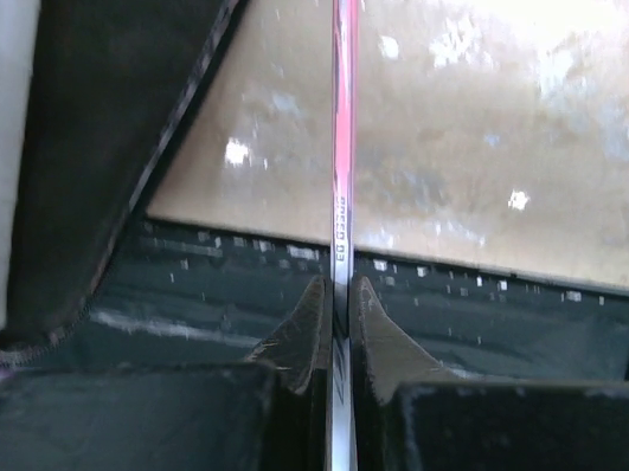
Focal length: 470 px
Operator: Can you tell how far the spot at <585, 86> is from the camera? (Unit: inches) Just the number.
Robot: 8.8
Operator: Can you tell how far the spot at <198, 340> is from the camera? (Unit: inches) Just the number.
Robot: 11.2
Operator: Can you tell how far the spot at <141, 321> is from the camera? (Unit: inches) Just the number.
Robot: 11.2
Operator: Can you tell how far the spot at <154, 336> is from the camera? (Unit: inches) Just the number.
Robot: 11.3
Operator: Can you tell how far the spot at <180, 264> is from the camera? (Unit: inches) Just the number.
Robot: 10.8
